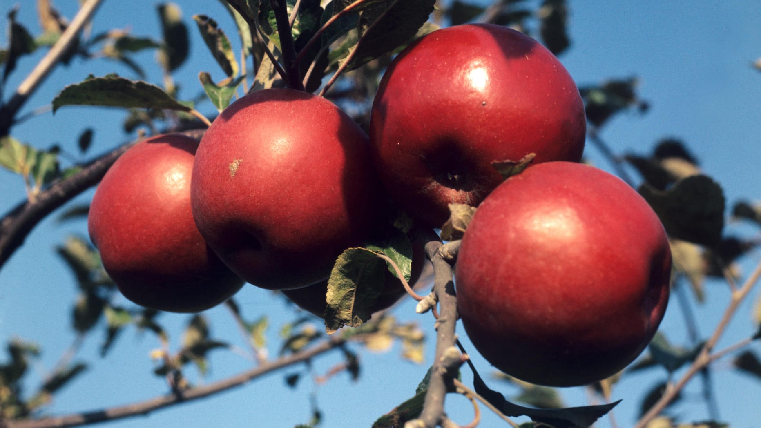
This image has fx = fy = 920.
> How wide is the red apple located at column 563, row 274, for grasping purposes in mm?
69 millimetres
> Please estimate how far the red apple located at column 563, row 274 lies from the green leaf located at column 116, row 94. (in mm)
221 millimetres
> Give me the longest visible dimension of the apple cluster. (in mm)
201 millimetres
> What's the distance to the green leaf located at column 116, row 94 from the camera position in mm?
399 millimetres
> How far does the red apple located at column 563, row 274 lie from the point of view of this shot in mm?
277 millimetres
